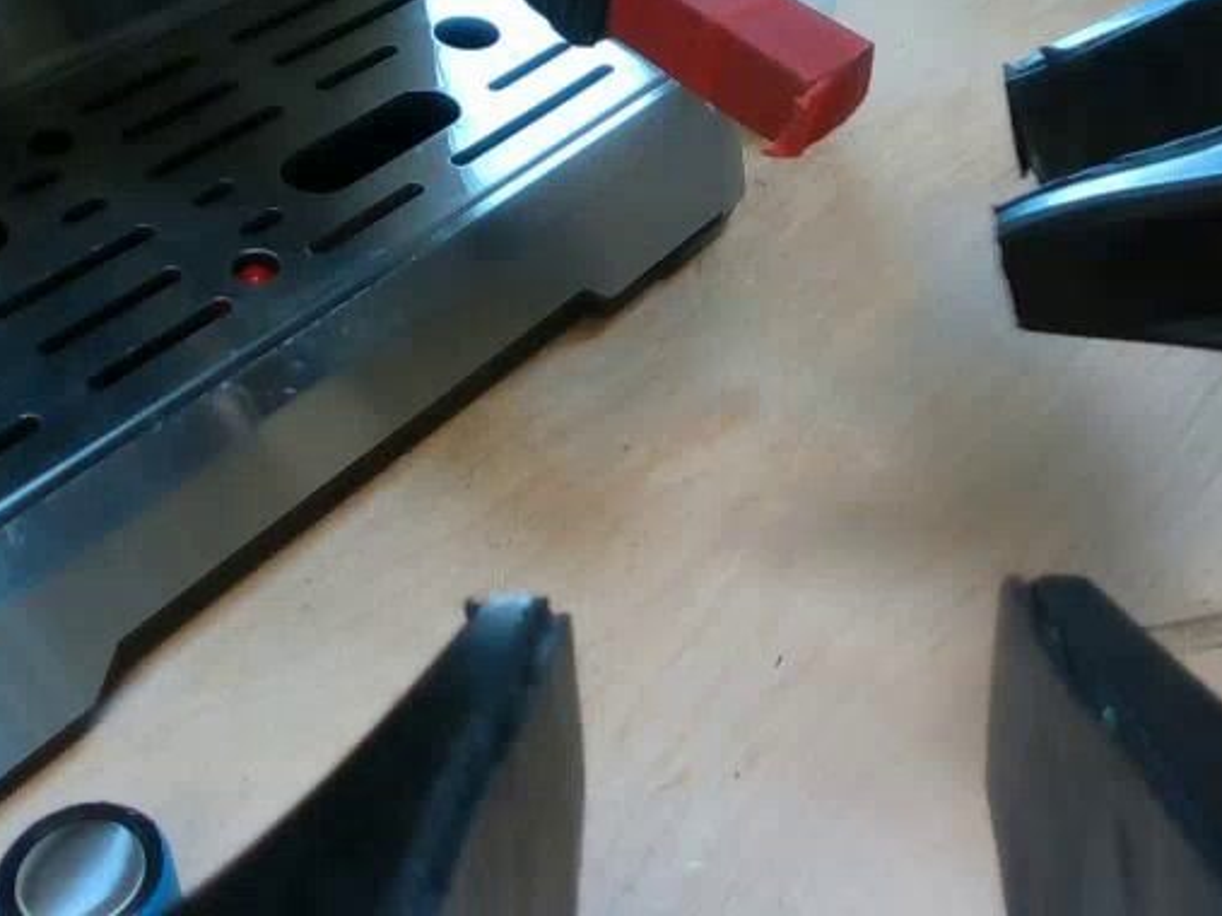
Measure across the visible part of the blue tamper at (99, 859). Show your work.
Actual size ~ 2.4 cm
Edges: (3, 859), (169, 859)
Size in pixels = 169 - 3 = 166 px
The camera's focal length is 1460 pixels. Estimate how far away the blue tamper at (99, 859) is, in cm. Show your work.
Depth = focal length * actual size / size in pixels = 1460 * 2.4 / 166 = 21.1 cm
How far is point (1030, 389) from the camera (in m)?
0.433
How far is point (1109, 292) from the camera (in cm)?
22.5
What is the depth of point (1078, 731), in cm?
9.4
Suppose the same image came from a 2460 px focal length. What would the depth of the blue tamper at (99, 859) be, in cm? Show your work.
Depth = focal length * actual size / size in pixels = 2460 * 2.4 / 166 = 35.6 cm
